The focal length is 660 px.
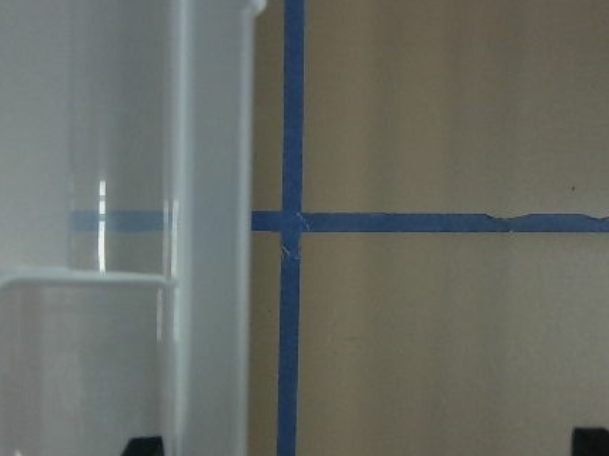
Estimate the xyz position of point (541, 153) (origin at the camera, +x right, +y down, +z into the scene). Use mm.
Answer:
(124, -39, 345)

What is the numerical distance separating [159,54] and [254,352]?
15.6 cm

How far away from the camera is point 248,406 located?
0.345 meters

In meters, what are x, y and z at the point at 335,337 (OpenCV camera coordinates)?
(0.016, 0.057, 0.346)

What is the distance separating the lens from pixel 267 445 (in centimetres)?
35.0

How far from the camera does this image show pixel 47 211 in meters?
0.320

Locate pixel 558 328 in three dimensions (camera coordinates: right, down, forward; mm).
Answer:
(138, 55, 360)

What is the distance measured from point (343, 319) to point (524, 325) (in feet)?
0.325

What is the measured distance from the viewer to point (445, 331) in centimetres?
35.2

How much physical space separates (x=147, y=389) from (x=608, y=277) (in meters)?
0.247

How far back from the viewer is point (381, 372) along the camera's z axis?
35.2 cm

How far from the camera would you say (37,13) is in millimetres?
309

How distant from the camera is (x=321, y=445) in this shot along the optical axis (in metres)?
0.353

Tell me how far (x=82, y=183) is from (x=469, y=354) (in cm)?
21.8

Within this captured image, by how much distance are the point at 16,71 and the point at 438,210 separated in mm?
217

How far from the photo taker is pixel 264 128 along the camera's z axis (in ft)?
1.075

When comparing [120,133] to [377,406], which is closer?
[120,133]

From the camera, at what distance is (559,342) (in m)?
0.361

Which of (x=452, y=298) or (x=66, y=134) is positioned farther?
(x=452, y=298)

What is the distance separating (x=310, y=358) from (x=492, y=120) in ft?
0.510
